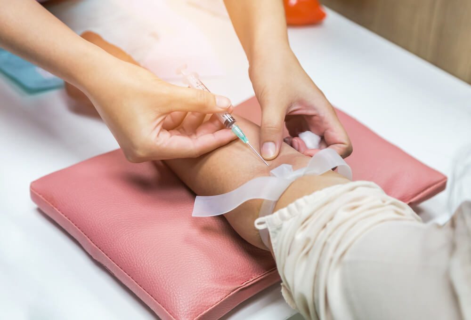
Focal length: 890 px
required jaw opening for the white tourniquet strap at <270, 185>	0.9 in
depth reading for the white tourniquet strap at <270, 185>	32.2 in
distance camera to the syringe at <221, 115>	35.6 in
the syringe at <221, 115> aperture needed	0.5 in
